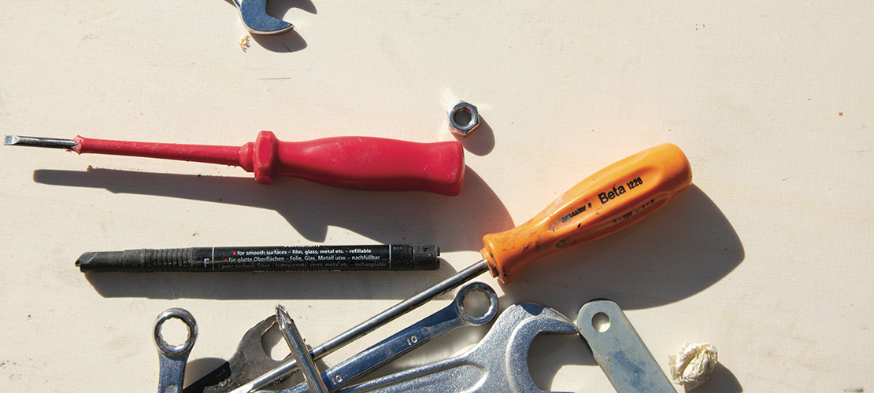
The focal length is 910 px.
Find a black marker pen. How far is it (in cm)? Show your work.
Location: (262, 258)
Edge pixels: (76, 260), (438, 252)
Size in the image = sqrt((438 - 76)^2 + (260 - 252)^2) = 362 px
Actual size: about 14.4 cm
Depth = focal length * actual size / size in the image = 910 * 14.4 / 362 = 36.2 cm
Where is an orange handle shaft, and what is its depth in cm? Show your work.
Location: (592, 210)
Edge pixels: (486, 262), (688, 160)
Size in the image = sqrt((688 - 486)^2 + (262 - 160)^2) = 226 px
Actual size: about 8.8 cm
Depth = focal length * actual size / size in the image = 910 * 8.8 / 226 = 35.4 cm
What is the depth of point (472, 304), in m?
0.373
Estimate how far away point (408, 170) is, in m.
0.356
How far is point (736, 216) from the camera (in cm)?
38.3
